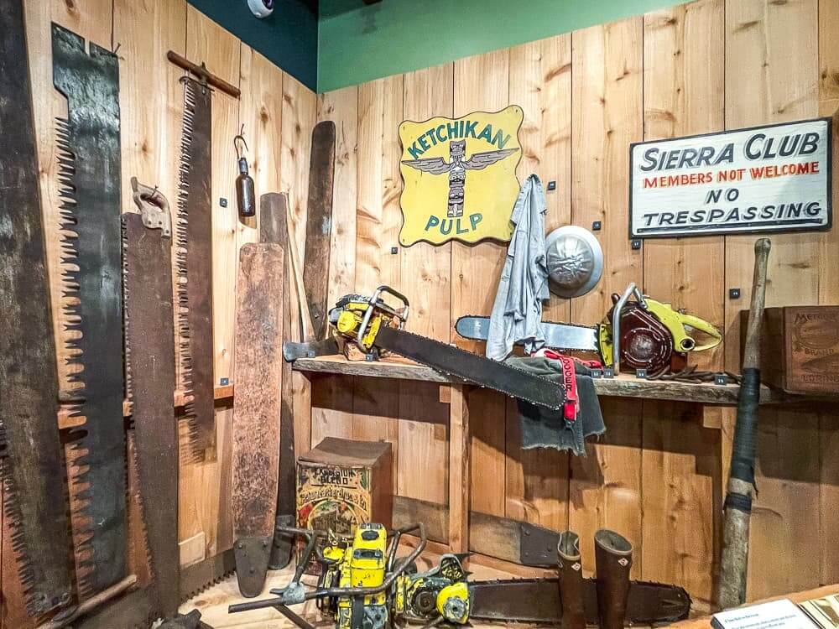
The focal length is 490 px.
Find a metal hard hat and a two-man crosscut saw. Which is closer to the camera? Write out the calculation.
Metal hard hat: pixel (573, 261), depth ≈ 186.8 cm
Two-man crosscut saw: pixel (94, 296), depth ≈ 151.7 cm
Comparison: 151.7 < 186.8
Answer: two-man crosscut saw
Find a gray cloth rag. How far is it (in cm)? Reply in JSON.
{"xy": [522, 278], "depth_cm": 186.9}
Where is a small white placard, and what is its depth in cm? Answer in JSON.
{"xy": [733, 182], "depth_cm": 172.1}
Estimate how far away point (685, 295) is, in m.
1.796
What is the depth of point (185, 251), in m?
1.804
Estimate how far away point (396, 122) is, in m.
2.274
